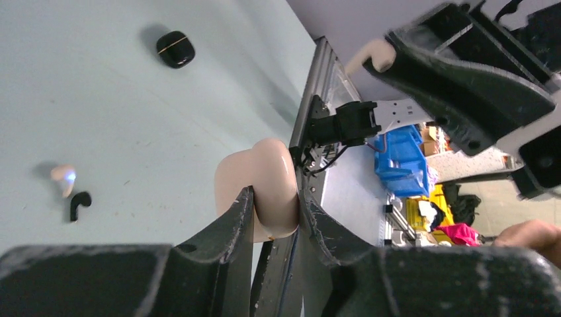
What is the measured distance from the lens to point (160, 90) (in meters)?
0.377

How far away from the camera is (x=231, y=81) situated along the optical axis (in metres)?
0.486

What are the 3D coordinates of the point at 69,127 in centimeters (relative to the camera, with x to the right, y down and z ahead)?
(-21.9, -3.3, 28.9)

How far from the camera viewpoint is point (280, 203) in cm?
13.8

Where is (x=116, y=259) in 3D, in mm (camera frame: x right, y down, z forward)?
(-20, 12, 33)

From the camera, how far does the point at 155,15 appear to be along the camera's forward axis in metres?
0.389

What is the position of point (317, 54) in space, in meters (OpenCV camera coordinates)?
(0.094, -0.278, 0.756)

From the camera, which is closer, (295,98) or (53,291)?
(53,291)

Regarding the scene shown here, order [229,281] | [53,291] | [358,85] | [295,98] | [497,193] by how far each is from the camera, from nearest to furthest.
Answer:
[53,291]
[229,281]
[295,98]
[358,85]
[497,193]

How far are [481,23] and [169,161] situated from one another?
13.83 inches

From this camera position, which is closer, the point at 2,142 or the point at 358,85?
the point at 2,142

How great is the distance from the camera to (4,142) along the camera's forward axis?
0.249 meters

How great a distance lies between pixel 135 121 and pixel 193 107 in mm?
90

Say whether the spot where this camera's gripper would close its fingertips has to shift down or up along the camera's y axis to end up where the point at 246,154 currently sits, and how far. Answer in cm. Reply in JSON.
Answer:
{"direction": "up", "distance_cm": 2.2}

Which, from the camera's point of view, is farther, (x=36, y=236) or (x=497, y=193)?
(x=497, y=193)

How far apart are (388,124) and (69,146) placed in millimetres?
498

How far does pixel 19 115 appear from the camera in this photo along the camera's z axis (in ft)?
0.853

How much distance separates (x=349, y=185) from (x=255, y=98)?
38.4cm

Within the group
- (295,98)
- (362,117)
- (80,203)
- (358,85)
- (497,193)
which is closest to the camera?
(80,203)

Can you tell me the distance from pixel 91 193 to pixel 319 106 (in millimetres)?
510

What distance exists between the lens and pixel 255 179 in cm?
14.5

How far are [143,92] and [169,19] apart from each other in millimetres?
127

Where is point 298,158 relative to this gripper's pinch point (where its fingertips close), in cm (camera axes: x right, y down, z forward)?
(3.5, -2.0, 43.9)

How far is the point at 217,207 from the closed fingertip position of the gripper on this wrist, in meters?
0.037

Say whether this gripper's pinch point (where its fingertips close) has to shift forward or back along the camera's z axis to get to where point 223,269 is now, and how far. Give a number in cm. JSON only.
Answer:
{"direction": "back", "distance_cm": 9.0}

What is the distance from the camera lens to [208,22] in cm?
46.3

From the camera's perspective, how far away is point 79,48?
1.011 ft
